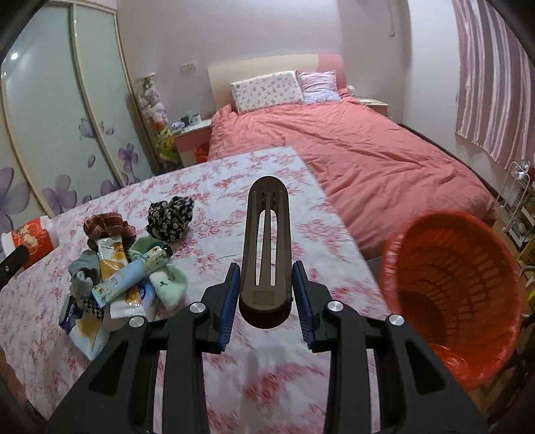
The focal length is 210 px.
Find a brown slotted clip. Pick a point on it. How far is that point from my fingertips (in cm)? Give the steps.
Where the fingertips would meet: at (269, 274), depth ~ 12.9 cm
Brown slotted clip: at (265, 247), depth ~ 12.7 cm
Forward = object depth - fingertip depth = 12.7 - 12.9 = -0.2 cm
Right of the fingertips ~ -0.2 cm
Down from the fingertips ~ -1.8 cm
Total distance = sqrt(forward**2 + right**2 + down**2) = sqrt((-0.2)**2 + (-0.2)**2 + (-1.8)**2) = 1.8 cm
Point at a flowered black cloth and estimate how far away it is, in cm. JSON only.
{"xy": [170, 217], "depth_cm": 25.9}
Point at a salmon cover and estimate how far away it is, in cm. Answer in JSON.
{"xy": [367, 150], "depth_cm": 96.3}
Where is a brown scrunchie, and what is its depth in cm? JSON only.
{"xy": [107, 225], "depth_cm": 22.4}
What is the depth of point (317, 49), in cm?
167.2
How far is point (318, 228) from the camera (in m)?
0.259
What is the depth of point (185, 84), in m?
1.722
